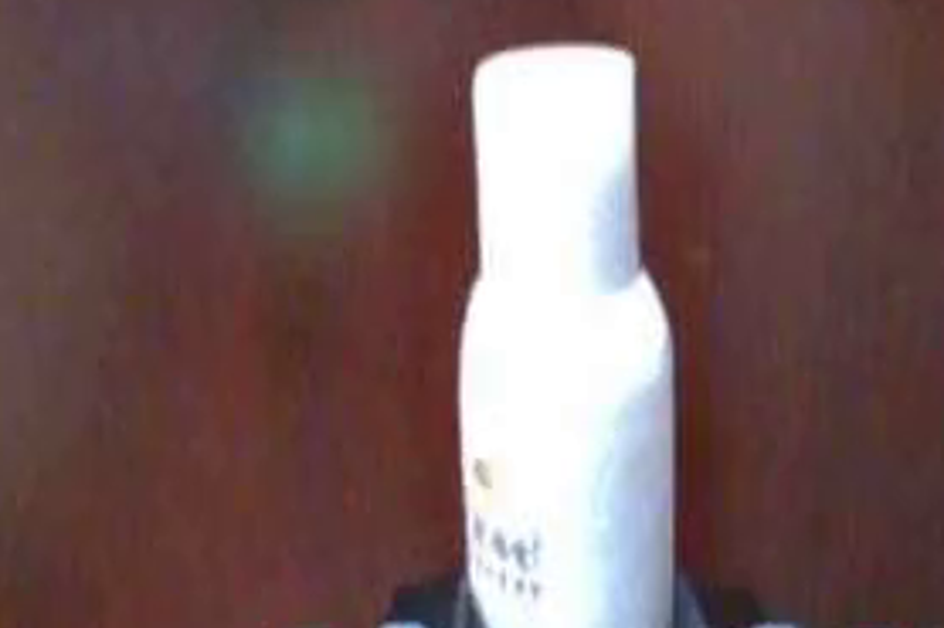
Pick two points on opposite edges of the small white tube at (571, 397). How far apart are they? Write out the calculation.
Real size ≈ 3.9 cm
Edges: (460, 397), (674, 397)
Apparent size = 674 - 460 = 214 px
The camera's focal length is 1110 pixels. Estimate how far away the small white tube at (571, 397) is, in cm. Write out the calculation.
Distance from the camera = focal length · real size / apparent size = 1110 · 3.9 / 214 = 20.2 cm
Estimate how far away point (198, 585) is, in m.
0.561
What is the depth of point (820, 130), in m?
0.462
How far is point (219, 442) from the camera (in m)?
0.525
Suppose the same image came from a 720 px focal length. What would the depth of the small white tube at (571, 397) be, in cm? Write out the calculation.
Distance from the camera = focal length · real size / apparent size = 720 · 3.9 / 214 = 13.1 cm
